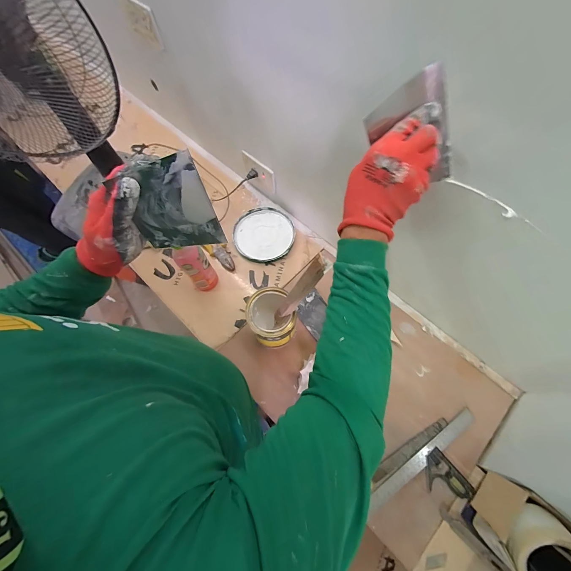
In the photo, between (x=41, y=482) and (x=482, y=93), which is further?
(x=482, y=93)

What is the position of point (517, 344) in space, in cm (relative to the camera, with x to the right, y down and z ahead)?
(49.3, 12.6, 57.0)

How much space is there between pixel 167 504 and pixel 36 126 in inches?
32.10

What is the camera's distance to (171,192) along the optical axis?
1.006ft

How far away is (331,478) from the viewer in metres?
0.220

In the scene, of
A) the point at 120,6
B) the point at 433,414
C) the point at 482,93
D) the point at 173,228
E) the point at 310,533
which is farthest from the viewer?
the point at 120,6

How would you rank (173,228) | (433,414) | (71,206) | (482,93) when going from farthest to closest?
1. (71,206)
2. (433,414)
3. (482,93)
4. (173,228)

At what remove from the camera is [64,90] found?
551mm

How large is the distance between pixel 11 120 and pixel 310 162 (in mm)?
643

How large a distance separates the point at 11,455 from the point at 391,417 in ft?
2.034

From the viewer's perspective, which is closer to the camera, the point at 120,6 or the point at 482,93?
the point at 482,93

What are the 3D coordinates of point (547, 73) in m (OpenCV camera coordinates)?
(0.424, -0.343, 0.433)

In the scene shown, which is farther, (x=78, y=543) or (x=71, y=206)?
(x=71, y=206)

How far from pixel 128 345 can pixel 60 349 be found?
0.227ft

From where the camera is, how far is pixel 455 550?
491 mm

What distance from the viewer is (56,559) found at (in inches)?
4.85

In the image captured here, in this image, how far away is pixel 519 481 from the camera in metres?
0.455

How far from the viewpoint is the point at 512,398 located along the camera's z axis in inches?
23.53

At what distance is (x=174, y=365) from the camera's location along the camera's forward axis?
0.329 metres

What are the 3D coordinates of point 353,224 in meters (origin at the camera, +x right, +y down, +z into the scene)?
(0.090, -0.080, 0.355)

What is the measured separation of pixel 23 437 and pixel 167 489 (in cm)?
9.2

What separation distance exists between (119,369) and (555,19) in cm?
73.5

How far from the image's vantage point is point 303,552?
0.548ft
